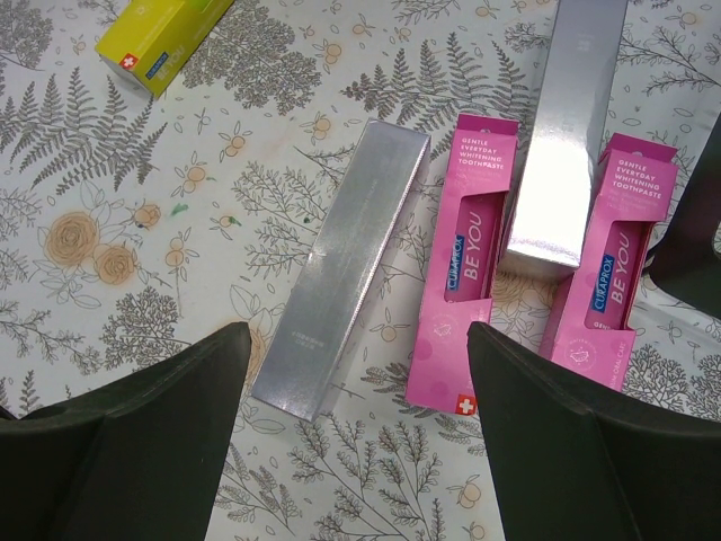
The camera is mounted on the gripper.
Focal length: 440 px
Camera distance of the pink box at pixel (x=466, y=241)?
248 mm
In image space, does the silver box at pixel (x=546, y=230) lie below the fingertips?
No
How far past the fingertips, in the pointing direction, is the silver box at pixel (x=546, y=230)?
85 mm
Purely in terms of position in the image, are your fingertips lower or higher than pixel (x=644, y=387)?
Higher
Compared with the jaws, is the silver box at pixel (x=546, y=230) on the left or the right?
Right
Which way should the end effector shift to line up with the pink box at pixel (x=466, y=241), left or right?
Right
